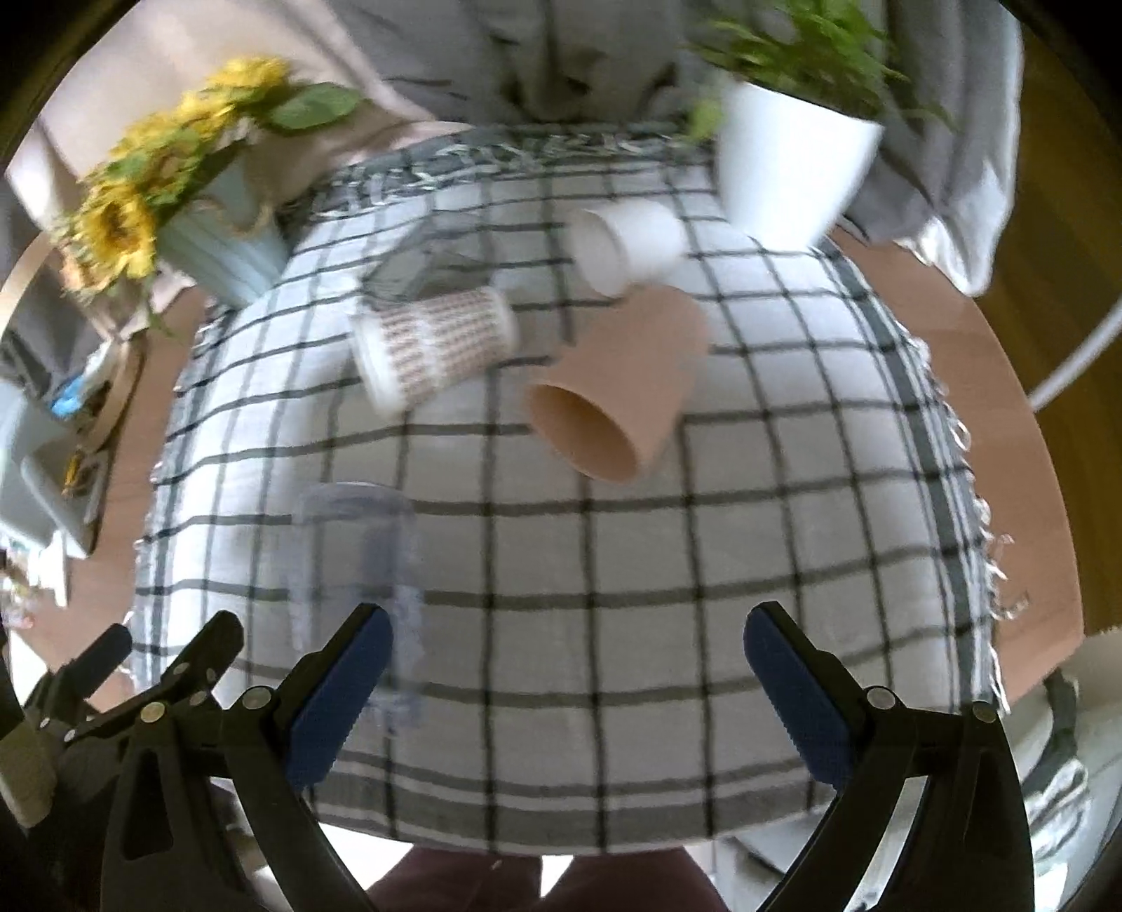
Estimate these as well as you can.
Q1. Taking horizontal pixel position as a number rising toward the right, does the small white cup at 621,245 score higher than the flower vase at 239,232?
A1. yes

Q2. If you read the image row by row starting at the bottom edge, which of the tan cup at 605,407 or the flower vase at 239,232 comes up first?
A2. the tan cup

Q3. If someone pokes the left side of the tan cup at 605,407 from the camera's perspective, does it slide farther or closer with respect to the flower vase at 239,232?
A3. farther

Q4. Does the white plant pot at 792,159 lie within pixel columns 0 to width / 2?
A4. no

